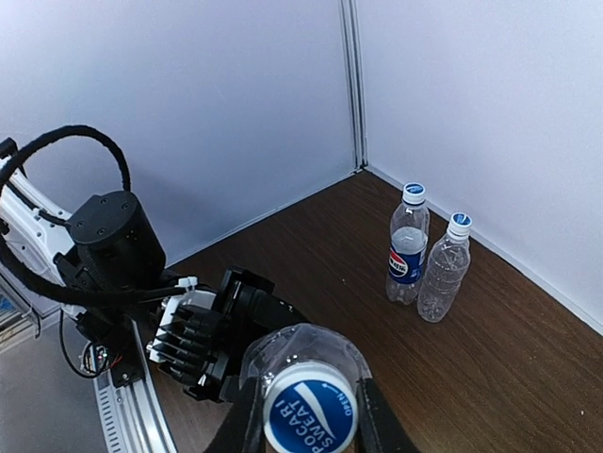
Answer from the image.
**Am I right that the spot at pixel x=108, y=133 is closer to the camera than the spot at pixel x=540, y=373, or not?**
nope

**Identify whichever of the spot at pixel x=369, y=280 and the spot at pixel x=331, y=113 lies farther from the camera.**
Out of the spot at pixel x=369, y=280 and the spot at pixel x=331, y=113, the one further from the camera is the spot at pixel x=331, y=113.

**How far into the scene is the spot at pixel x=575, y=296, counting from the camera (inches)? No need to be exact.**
The distance between the camera and the spot at pixel x=575, y=296 comes out to 18 inches.

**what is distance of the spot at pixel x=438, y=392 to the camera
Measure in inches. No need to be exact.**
The spot at pixel x=438, y=392 lies at roughly 16 inches from the camera.

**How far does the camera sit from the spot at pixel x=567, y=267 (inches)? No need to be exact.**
The distance between the camera and the spot at pixel x=567, y=267 comes out to 18 inches.

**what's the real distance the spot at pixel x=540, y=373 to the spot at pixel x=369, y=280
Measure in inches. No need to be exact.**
Measured in 3D, the distance from the spot at pixel x=540, y=373 to the spot at pixel x=369, y=280 is 14 inches.

